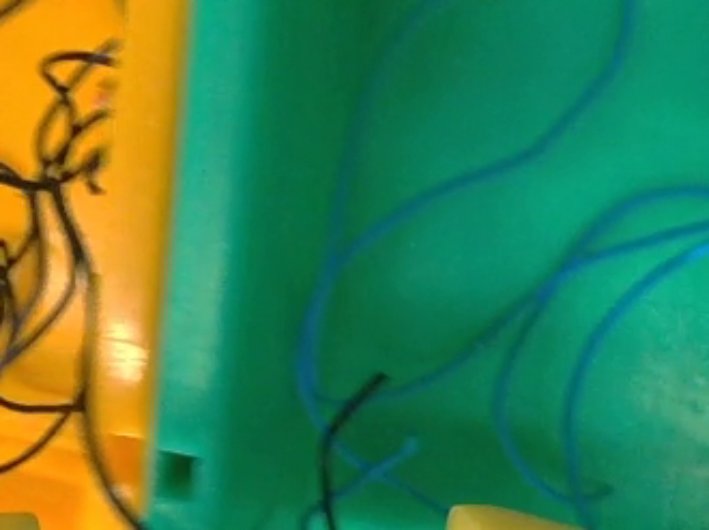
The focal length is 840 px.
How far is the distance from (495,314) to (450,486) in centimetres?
3.8

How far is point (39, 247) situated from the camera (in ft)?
0.656

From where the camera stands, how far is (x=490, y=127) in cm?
17.9

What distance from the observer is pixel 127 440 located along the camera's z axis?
0.117 m

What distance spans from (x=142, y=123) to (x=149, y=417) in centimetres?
4.1

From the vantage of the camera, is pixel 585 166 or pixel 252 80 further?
pixel 585 166

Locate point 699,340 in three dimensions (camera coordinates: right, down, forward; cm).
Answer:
(6.6, 1.4, 17.4)

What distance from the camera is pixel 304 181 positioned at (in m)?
0.141

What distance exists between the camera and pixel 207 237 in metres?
0.112

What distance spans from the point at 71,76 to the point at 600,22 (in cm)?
12.0

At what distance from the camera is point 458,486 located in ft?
0.605

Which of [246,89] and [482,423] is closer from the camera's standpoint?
[246,89]

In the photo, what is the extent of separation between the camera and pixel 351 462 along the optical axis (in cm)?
18.6

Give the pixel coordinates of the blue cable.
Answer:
(615, 254)

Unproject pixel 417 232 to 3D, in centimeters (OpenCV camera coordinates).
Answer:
(1.3, -0.7, 18.2)

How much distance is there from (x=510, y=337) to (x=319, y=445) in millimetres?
45

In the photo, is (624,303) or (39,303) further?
(39,303)

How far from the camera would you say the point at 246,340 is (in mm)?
118
